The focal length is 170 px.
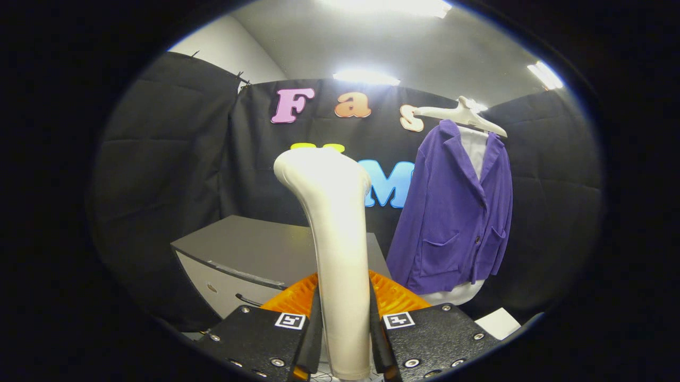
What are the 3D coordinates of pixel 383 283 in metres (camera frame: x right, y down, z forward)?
(0.027, 0.069, 0.107)

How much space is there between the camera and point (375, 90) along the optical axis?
3.111ft

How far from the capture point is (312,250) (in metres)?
0.424

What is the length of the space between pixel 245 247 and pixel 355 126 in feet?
3.031

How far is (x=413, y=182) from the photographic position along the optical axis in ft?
1.578

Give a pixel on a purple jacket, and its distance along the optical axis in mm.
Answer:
(451,217), 421 mm

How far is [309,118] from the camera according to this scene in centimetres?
94.7

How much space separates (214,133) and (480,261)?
1421 millimetres

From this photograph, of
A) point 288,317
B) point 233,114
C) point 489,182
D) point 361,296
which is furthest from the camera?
point 233,114

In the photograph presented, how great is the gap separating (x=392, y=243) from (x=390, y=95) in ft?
3.468

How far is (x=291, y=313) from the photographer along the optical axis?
71mm

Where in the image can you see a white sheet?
(496, 322)

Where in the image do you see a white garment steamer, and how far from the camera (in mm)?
[337,233], 111 mm

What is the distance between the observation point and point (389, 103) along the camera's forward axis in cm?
95.3

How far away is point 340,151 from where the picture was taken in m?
0.978

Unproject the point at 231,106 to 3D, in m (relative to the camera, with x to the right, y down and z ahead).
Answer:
(-0.748, -0.695, 0.812)

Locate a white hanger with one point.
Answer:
(462, 114)

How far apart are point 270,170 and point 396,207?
0.780 metres

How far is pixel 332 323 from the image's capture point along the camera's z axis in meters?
0.079

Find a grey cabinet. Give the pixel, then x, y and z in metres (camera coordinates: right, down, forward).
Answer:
[249,249], at (-0.245, 0.153, 0.383)

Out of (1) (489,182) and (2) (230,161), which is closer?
(1) (489,182)

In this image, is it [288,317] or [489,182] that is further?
[489,182]
